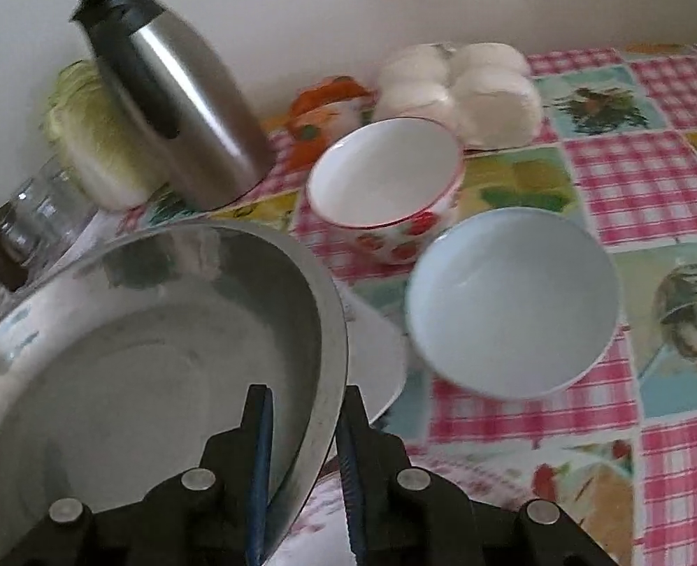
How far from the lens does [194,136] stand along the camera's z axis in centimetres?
39.3

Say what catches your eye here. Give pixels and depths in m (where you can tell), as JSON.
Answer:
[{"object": "steel thermos", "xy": [173, 94]}, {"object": "pale blue bowl", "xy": [509, 297], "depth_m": 0.235}, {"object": "large steel plate", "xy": [131, 388], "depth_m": 0.169}, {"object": "strawberry bowl", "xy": [384, 184], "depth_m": 0.320}, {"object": "orange packet", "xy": [327, 101], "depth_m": 0.440}, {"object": "white square plate", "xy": [377, 361], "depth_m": 0.240}]

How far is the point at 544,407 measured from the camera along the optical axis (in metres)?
0.214

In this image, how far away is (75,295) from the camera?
200mm

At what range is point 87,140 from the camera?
16.25 inches

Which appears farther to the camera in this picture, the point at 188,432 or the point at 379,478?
the point at 188,432

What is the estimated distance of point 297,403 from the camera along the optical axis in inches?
5.60

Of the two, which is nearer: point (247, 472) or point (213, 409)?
point (247, 472)

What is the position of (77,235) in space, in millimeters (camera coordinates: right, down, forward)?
(-401, -74, 544)

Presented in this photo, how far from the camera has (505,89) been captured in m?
0.296

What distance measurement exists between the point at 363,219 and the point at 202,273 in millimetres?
140

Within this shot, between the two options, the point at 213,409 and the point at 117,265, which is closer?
the point at 213,409

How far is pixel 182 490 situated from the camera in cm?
7.0

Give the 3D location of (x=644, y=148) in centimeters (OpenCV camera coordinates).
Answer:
(25.6, -11.3, 28.8)

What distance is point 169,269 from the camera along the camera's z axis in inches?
7.97

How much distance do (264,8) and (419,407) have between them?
488 millimetres

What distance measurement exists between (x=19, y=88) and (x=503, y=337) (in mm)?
813

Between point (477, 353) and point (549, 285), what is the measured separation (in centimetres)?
5.8
